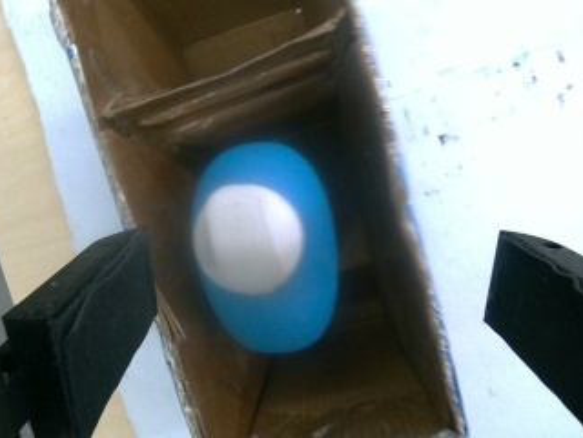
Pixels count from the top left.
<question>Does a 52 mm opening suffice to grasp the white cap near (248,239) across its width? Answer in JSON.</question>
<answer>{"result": true}</answer>
